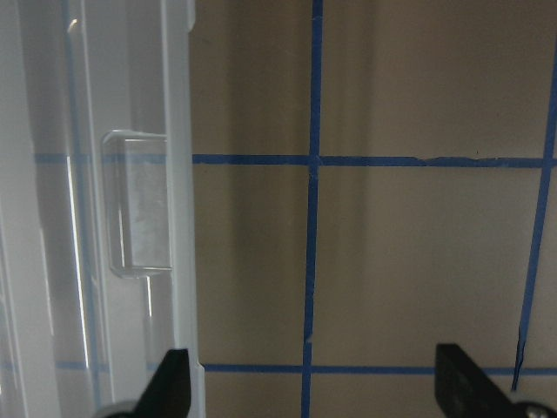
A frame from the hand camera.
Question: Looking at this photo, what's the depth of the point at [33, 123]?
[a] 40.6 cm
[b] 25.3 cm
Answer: a

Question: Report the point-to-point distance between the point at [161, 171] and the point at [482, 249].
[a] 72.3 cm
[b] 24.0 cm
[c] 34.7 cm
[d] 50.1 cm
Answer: c

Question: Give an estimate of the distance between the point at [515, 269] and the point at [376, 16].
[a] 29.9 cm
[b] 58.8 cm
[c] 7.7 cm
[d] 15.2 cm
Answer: a

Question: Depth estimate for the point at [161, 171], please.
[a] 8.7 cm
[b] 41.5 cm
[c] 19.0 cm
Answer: b

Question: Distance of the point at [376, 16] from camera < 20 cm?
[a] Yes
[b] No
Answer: b

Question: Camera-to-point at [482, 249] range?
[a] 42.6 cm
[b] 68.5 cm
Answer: a

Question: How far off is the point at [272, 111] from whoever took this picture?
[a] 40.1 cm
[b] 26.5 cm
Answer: a

